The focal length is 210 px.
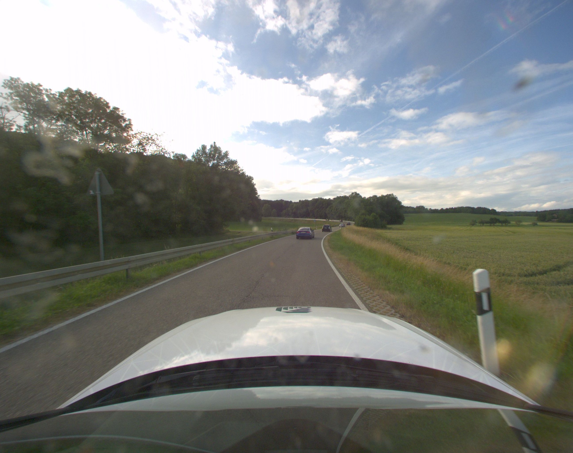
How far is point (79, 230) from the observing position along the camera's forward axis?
3068 centimetres

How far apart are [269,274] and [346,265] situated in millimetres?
3185

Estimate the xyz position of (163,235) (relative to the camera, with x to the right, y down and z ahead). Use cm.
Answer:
(-2287, 180, 3872)

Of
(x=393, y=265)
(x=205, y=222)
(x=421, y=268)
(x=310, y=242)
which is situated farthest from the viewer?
(x=205, y=222)

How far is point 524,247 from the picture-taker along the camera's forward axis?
27493 millimetres

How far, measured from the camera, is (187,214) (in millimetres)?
43372

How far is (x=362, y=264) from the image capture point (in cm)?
800

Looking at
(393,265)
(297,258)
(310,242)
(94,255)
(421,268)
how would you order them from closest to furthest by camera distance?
(421,268)
(393,265)
(297,258)
(310,242)
(94,255)

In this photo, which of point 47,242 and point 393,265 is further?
point 47,242

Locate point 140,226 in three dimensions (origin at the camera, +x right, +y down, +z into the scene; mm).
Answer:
(-25495, 241, 36455)

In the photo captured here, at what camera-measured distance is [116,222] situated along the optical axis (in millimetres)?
33324

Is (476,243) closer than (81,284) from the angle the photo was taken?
No

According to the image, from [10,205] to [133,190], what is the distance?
1218 centimetres

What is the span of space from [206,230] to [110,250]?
17127mm

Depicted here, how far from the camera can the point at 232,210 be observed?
42786mm

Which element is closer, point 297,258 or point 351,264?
point 351,264

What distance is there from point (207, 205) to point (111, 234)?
15859 mm

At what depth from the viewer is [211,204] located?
4394cm

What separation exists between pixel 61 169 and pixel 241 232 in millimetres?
31527

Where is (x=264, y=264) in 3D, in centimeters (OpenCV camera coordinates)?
(-102, 152, 844)

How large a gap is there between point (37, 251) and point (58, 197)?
29.1ft

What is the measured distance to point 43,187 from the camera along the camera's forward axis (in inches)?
1226

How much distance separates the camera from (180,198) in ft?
138
